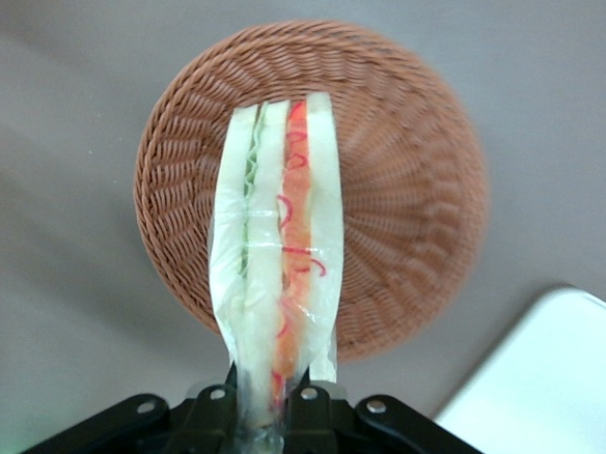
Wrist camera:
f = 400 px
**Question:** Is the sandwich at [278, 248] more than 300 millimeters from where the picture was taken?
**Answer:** No.

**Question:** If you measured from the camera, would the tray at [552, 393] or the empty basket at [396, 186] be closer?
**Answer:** It's the empty basket.

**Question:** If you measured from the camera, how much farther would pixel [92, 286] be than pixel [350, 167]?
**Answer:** Just about 90 millimeters.

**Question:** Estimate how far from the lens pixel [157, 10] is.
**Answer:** 352 millimeters.

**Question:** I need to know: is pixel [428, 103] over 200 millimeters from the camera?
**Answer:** Yes.

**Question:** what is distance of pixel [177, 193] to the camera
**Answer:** That's 373 millimeters.

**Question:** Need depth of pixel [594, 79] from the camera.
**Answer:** Looks like 326 millimeters.

